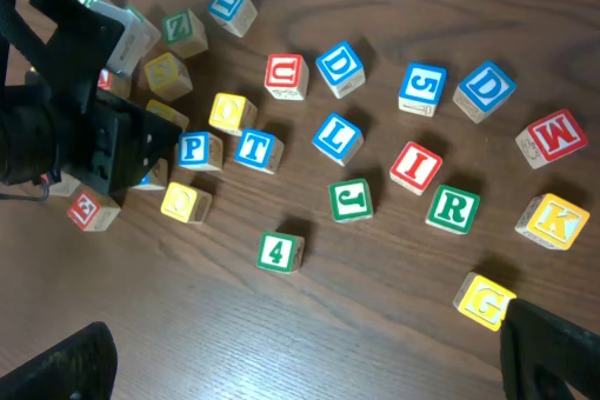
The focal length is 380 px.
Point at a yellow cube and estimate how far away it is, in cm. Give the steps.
Pixel: (481, 300)
Edge pixels: (474, 319), (493, 282)
Apparent size = sqrt((493 - 474)^2 + (319 - 282)^2) = 42 px
Actual size ≈ 2.9 cm
Distance = focal length * actual size / apparent size = 380 * 2.9 / 42 = 26.2 cm
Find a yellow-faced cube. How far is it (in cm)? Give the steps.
Pixel: (233, 111)
Edge pixels: (213, 107), (253, 121)
Apparent size = sqrt((253 - 213)^2 + (121 - 107)^2) = 42 px
Actual size ≈ 3.8 cm
Distance = focal length * actual size / apparent size = 380 * 3.8 / 42 = 34.4 cm
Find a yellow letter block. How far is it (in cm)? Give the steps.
Pixel: (186, 204)
Edge pixels: (165, 197), (207, 211)
Apparent size = sqrt((207 - 165)^2 + (211 - 197)^2) = 44 px
Actual size ≈ 4.0 cm
Distance = focal length * actual size / apparent size = 380 * 4.0 / 44 = 34.5 cm
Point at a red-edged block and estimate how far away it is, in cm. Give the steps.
Pixel: (415, 167)
Edge pixels: (404, 186), (426, 149)
Apparent size = sqrt((426 - 404)^2 + (186 - 149)^2) = 43 px
Actual size ≈ 3.3 cm
Distance = focal length * actual size / apparent size = 380 * 3.3 / 43 = 29.2 cm
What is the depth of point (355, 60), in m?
0.312
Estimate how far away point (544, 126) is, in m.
0.271
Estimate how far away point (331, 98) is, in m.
0.346
